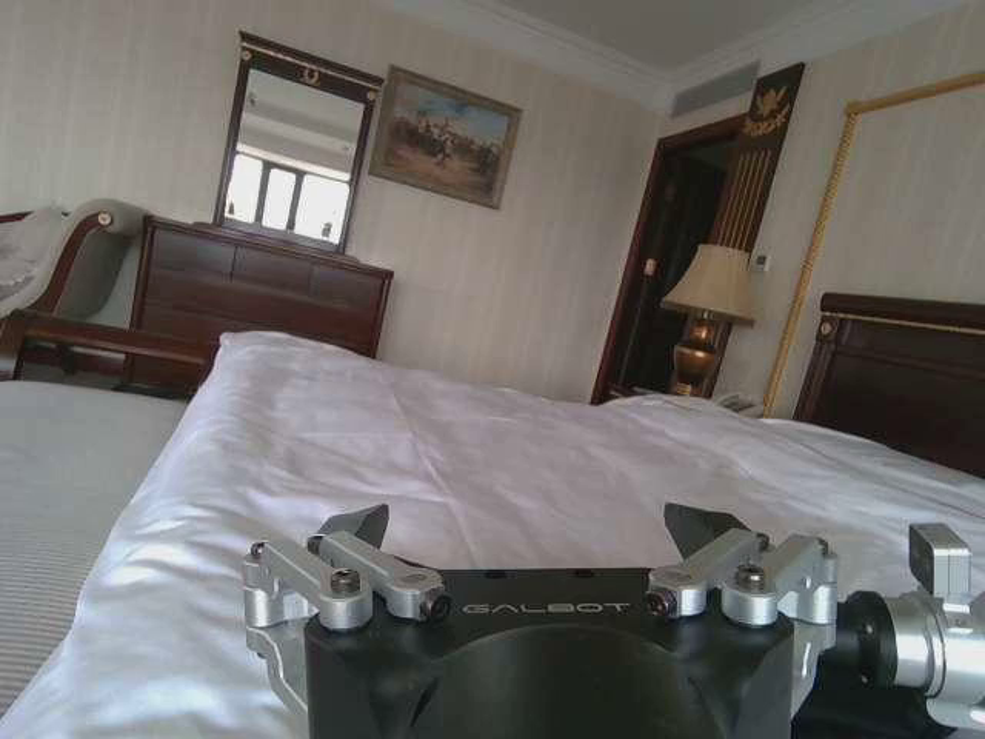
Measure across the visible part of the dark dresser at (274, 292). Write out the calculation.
Physical span ≈ 114.0 cm
Edges: (139, 272), (383, 309)
Span in pixels = √((383 − 139)² + (309 − 272)²) = 247 px
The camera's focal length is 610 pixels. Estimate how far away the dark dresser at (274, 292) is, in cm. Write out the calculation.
Depth = focal length × physical span / span in pixels = 610 × 114.0 / 247 = 281.5 cm
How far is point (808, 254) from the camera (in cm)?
261.7
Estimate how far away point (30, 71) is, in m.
2.92
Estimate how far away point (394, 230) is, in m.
3.60
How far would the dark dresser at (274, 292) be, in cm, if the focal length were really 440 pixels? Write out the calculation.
Depth = focal length × physical span / span in pixels = 440 × 114.0 / 247 = 203.1 cm
